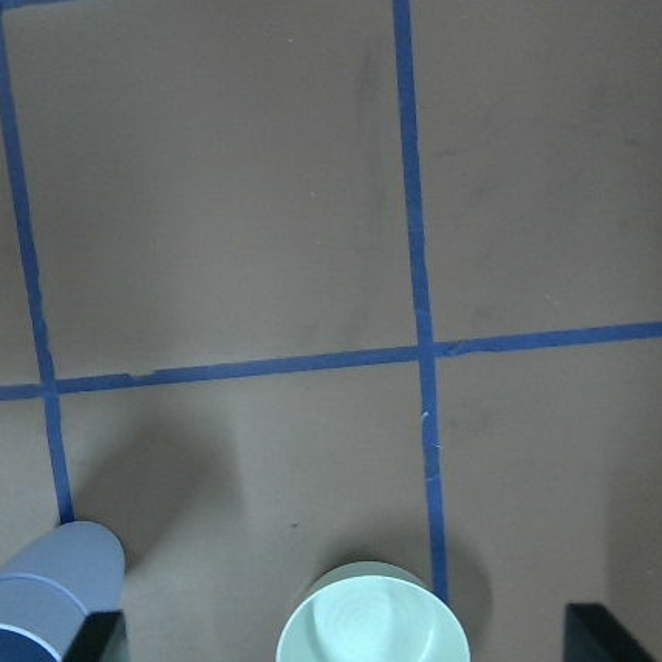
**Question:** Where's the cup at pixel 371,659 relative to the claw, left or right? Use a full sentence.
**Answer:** Relative to the gripper, the cup at pixel 371,659 is on the right.

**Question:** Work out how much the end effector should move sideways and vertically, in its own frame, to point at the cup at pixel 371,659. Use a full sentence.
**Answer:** The sideways and vertical offset from the gripper's axis to the cup at pixel 371,659 is 1.7in right and 6.8in down.

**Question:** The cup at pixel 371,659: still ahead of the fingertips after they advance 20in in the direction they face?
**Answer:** no

